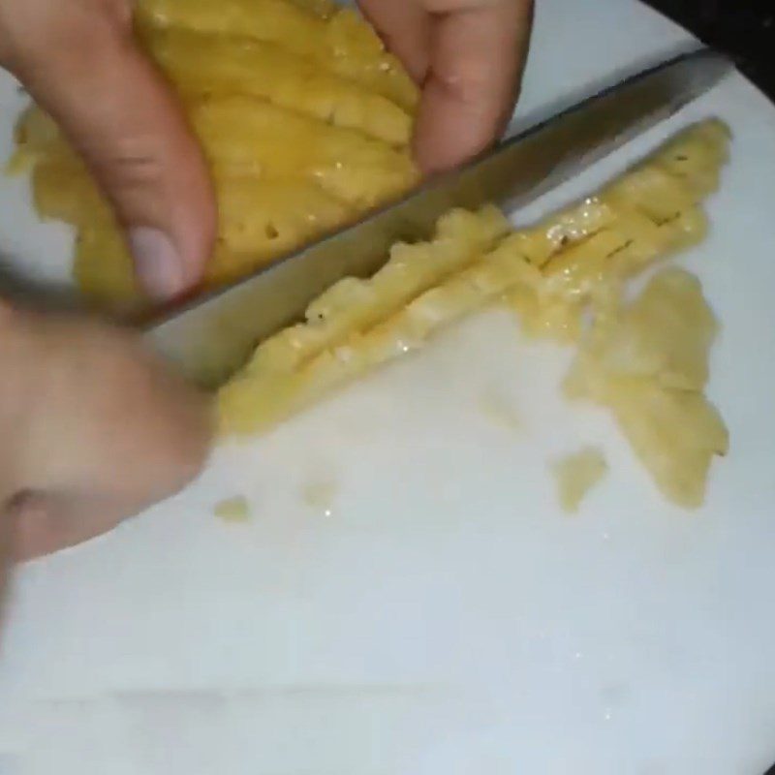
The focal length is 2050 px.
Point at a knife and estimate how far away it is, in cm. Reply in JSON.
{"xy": [412, 218], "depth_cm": 40.7}
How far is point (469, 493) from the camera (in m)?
0.386
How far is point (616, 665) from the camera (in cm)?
37.2
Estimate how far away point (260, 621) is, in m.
0.373
